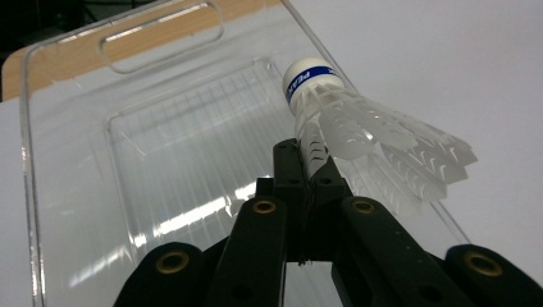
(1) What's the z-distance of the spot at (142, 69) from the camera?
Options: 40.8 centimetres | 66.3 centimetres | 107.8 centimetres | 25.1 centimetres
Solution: 25.1 centimetres
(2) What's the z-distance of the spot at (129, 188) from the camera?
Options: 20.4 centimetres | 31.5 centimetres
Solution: 20.4 centimetres
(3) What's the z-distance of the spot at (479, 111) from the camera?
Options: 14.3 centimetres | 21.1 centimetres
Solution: 21.1 centimetres
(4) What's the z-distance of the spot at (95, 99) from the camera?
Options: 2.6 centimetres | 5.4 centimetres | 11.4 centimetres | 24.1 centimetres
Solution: 24.1 centimetres
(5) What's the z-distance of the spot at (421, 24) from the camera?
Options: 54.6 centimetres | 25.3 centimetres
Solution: 25.3 centimetres
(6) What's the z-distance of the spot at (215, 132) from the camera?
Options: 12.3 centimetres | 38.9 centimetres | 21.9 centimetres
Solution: 21.9 centimetres
